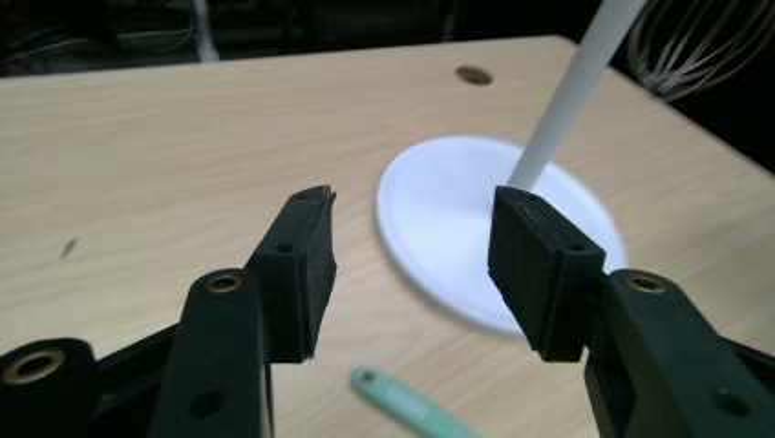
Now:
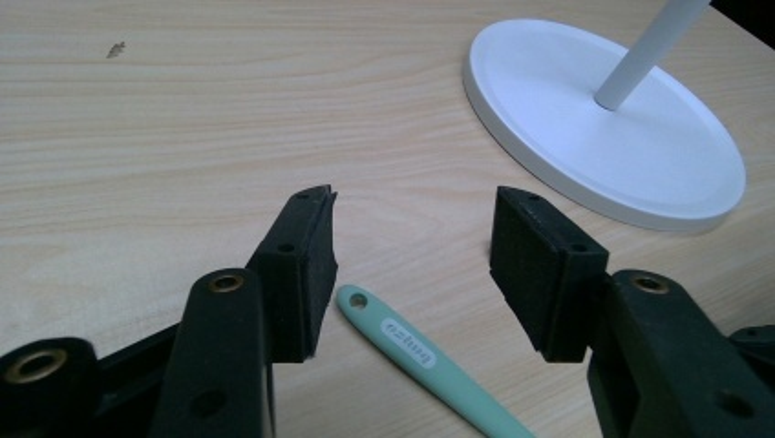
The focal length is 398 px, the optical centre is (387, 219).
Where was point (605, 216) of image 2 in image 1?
[495, 334]
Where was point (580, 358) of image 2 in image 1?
on the gripper
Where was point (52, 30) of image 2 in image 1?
[15, 238]
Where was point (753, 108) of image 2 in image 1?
[649, 185]
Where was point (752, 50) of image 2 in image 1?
[654, 119]
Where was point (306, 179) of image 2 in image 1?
hidden
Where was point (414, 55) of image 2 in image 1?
hidden
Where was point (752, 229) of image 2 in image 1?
hidden
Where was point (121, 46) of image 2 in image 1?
[75, 242]
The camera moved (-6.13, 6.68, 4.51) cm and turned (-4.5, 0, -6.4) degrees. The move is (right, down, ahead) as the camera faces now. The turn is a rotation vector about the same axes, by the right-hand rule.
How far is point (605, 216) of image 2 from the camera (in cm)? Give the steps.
Same point in image 1: (495, 334)
Lens distortion: small
Without the rotation = (495, 334) rotated by (4.5, 0, 6.4) degrees = (481, 312)
Parallax in x = 481 - 605 = -124 px
Pixels from centre = 481 - 387 = 94 px
Depth = (focal length × move right - pixels from centre × move ahead) / parallax = (398 × (-6.13) - 94 × 4.51) / (-124) = (-2439.74 - 423.94) / (-124) = -2863.68 / (-124) = 23.1 cm
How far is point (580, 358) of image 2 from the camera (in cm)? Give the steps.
Same point in image 1: it moves with the camera, so can't triangulate
Depth by eye ≈ 8.5 cm
